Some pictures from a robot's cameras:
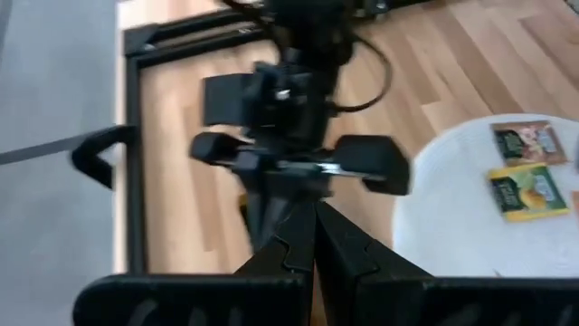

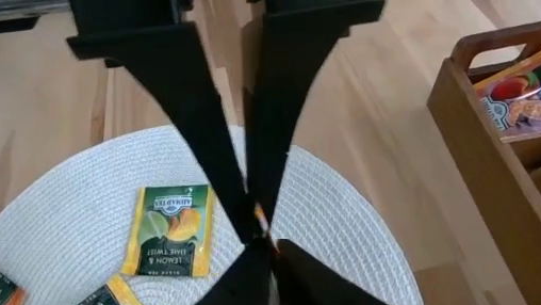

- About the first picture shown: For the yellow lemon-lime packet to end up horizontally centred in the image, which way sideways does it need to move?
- Left
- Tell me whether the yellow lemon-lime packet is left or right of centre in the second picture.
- Left
